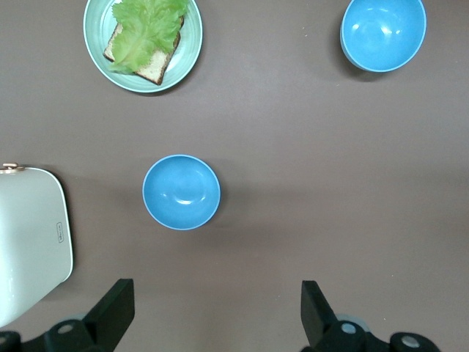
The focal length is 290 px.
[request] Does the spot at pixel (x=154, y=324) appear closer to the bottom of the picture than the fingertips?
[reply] yes
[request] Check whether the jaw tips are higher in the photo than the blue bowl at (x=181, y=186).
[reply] no
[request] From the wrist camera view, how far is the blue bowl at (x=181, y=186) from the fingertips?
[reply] approximately 38.7 cm
